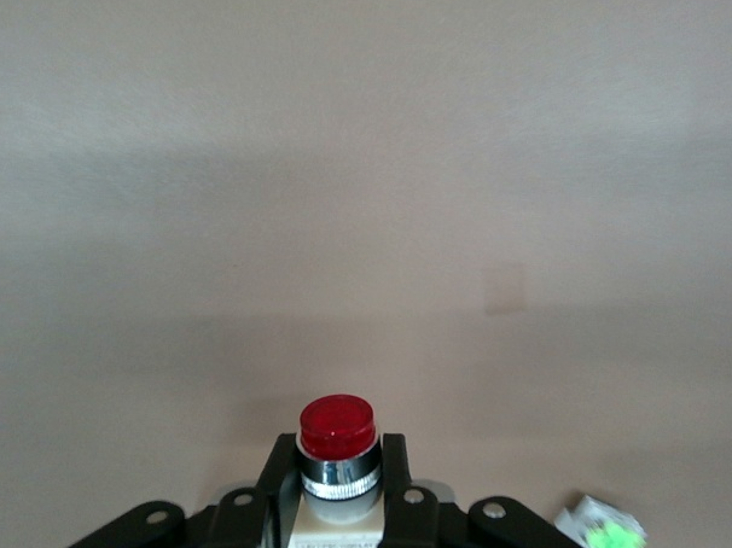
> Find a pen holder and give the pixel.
Not in this picture
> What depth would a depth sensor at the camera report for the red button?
~13.8 centimetres
